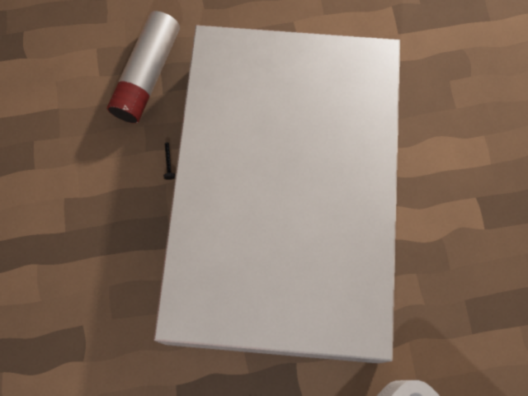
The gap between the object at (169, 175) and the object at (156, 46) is 21 mm.
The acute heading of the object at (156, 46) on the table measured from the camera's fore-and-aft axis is 20°.
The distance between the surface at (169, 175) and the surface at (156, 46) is 82 mm.
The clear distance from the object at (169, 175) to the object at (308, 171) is 7 mm.
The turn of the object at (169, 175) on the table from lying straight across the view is 83°.
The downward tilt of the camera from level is 73°.
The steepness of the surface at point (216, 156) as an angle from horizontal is 0°.
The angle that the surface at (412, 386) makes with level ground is 0°.
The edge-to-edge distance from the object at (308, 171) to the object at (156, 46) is 19 mm.
